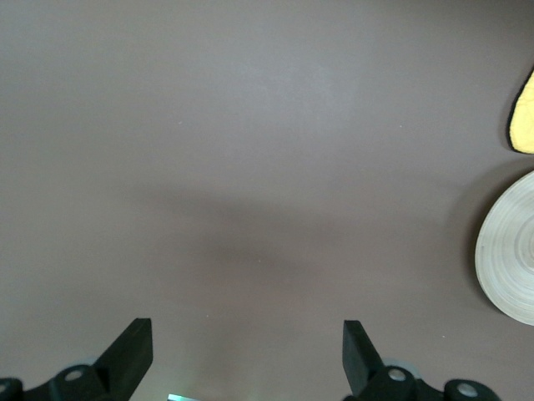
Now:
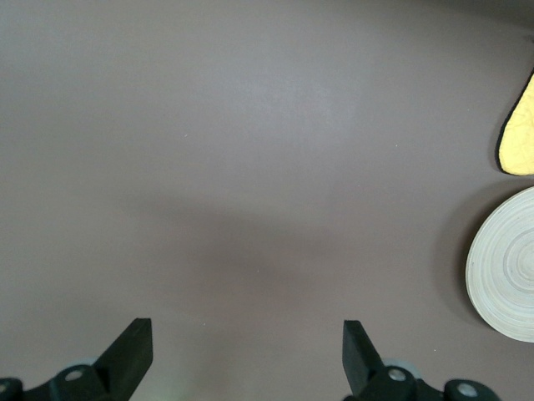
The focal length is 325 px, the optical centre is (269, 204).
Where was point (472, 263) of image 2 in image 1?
[482, 247]
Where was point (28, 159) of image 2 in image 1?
[22, 153]
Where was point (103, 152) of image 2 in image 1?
[97, 143]
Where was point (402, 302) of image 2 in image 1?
[409, 288]
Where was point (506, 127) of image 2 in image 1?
[518, 102]
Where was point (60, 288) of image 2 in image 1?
[61, 282]
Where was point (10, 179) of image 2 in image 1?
[5, 173]
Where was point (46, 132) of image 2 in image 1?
[38, 124]
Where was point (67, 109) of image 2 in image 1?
[58, 100]
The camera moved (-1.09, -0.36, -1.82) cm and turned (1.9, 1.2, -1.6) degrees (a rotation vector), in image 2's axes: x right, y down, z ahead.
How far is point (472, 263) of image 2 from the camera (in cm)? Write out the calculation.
In image 1: (482, 247)
Lens distortion: small
With the camera's turn undone = (482, 247) rotated by (-1.9, -1.2, 1.6) degrees = (472, 263)
Disparity in x = 472 - 472 = 0 px, too small to triangulate
Estimated depth ~ 58.5 cm
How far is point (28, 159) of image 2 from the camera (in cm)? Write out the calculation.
In image 1: (22, 153)
Lens distortion: small
With the camera's turn undone = (22, 153) rotated by (-1.9, -1.2, 1.6) degrees = (14, 156)
Disparity in x = 14 - 28 = -14 px
Pixels from centre = 14 - 269 = -255 px
Depth = (focal length * move right - pixels from centre * move ahead) / disparity = (325 * (-1.09) - (-255) * (-1.82)) / (-14) = (-354.25 - 464.1) / (-14) = -818.35 / (-14) = 58.5 cm
